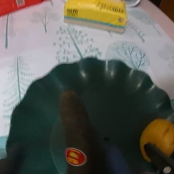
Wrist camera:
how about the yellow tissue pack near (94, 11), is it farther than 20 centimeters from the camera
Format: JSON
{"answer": true}
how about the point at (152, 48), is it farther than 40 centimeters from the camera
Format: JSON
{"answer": false}
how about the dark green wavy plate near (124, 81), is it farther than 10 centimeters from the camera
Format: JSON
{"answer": true}
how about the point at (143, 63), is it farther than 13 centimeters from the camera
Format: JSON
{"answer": true}
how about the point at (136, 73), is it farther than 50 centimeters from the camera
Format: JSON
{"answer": false}
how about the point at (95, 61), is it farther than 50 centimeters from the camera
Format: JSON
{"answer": false}
